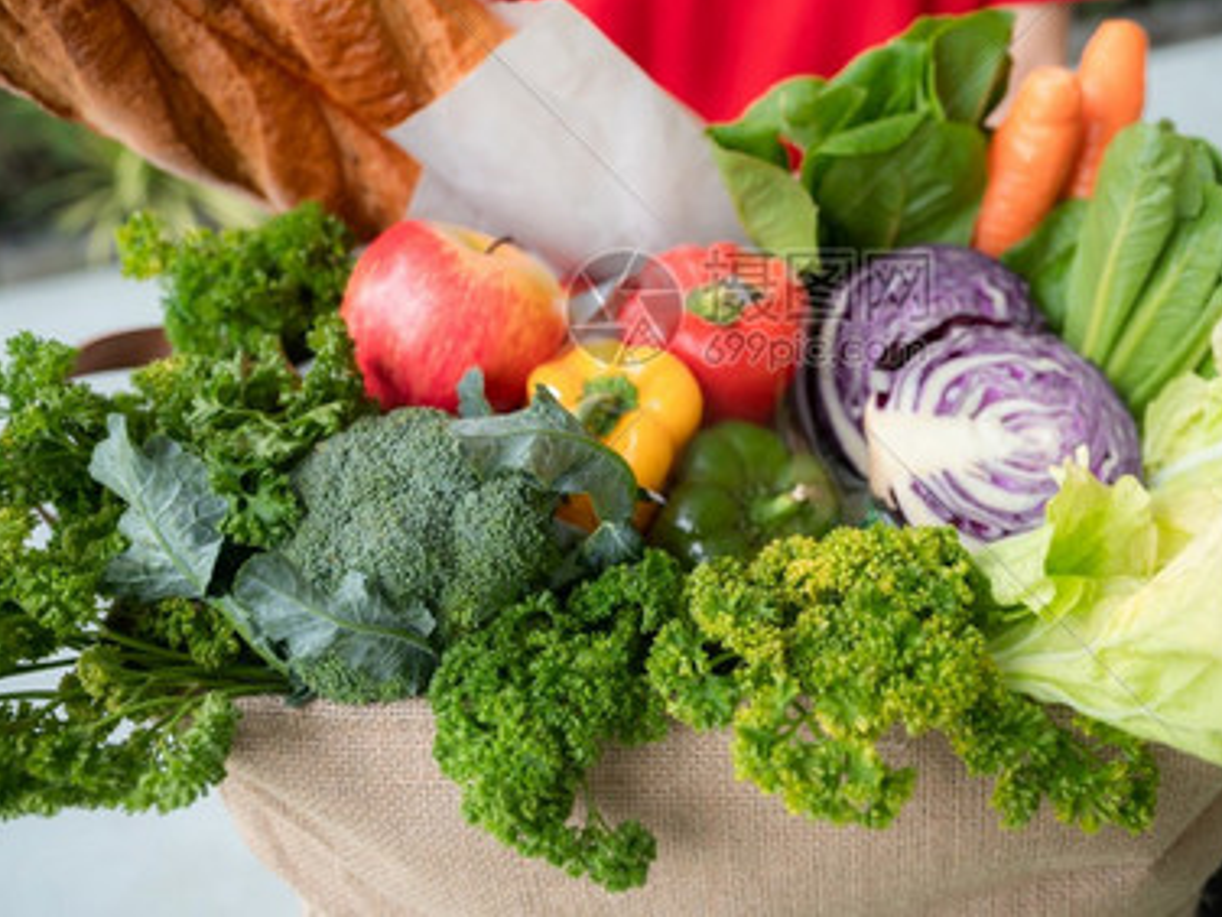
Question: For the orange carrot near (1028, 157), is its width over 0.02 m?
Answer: yes

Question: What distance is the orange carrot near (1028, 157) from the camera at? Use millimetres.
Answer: about 619 mm

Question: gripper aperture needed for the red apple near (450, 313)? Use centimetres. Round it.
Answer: about 9 cm

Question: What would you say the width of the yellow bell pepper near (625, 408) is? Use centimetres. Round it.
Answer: about 7 cm

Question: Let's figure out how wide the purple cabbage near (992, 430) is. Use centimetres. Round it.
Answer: about 10 cm

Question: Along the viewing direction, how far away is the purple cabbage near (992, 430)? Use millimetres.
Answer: about 555 mm

